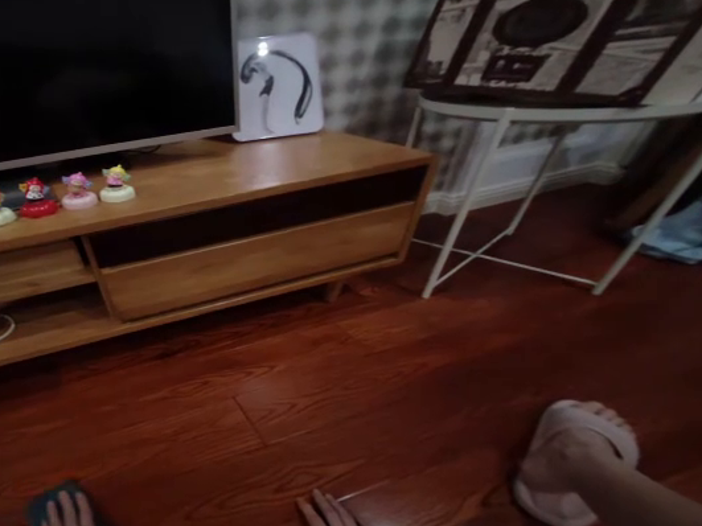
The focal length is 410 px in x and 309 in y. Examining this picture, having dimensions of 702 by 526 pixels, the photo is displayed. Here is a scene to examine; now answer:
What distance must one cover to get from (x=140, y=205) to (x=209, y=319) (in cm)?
47.4

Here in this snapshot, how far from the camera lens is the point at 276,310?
1004mm

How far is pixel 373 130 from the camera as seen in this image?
1.218 meters

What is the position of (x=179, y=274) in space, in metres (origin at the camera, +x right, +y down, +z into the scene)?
(-0.266, 0.025, 0.645)

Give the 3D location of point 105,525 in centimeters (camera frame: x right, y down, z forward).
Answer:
(-31.9, 49.4, 49.9)

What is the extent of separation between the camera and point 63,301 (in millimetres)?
693

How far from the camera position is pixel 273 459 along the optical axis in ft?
2.171

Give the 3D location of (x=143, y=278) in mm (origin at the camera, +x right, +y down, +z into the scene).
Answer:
(-312, 34, 604)

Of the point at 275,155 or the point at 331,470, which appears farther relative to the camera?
the point at 275,155

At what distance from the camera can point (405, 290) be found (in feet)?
3.794

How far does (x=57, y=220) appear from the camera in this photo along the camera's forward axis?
49.4 centimetres

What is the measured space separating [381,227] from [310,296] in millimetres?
289

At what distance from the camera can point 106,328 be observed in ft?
2.044

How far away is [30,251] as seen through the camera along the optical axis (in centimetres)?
49.1

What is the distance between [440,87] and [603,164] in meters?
1.142

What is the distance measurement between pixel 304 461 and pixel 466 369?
0.407 meters

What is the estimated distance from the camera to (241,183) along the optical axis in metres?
0.680

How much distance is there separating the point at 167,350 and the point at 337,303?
0.427m

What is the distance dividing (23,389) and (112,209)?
53.9 cm
